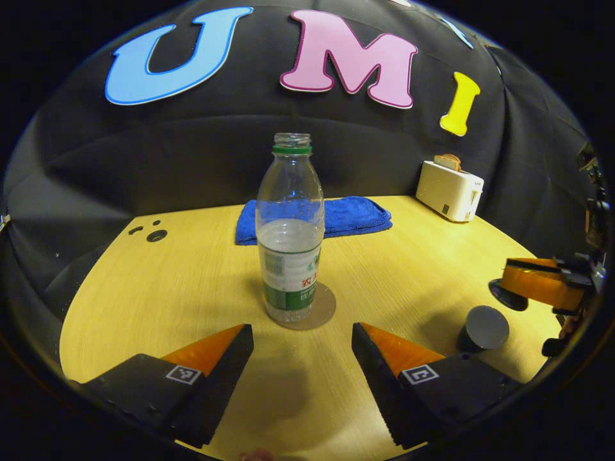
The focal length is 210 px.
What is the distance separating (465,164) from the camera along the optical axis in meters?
0.49

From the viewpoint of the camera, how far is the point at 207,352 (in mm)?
84

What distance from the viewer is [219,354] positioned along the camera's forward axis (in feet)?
0.28

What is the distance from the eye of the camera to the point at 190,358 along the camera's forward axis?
0.07 m

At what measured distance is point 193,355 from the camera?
78 millimetres

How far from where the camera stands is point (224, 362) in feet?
0.26
